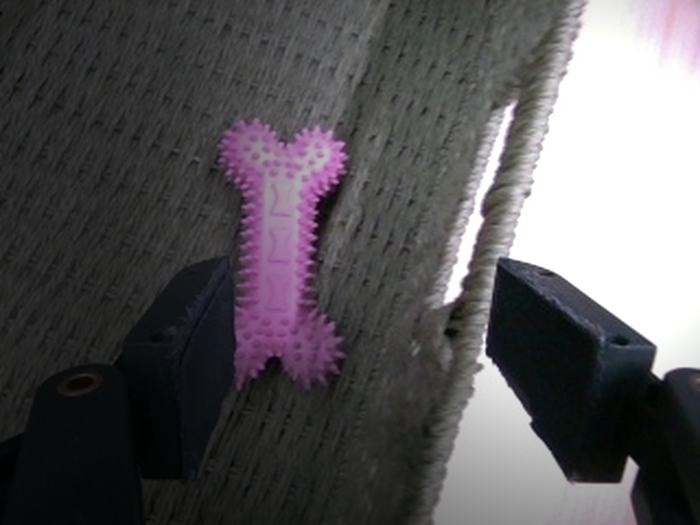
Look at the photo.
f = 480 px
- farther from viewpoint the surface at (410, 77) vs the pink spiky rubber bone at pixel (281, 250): surface at (410, 77)
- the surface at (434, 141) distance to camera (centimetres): 25.2
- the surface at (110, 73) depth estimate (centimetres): 23.3
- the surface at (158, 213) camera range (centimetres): 22.6
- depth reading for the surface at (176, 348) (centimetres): 7.0
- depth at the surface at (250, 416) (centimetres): 21.5
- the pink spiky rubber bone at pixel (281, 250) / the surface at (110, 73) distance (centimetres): 13.4
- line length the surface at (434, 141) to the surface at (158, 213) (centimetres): 14.5
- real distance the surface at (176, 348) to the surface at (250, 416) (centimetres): 15.8
